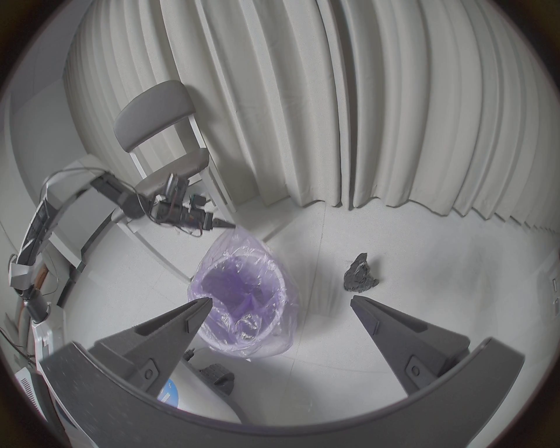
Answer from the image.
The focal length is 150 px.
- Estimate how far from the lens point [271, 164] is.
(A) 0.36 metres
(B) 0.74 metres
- (B)
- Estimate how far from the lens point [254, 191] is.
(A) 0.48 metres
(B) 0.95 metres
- (B)
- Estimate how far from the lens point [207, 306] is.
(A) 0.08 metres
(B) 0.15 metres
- (A)
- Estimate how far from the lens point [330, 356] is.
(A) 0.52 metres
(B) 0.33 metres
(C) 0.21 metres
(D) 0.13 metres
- (B)
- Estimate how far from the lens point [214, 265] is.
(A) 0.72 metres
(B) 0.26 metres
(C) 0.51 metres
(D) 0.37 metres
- (D)
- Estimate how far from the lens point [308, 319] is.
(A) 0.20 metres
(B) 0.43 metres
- (B)
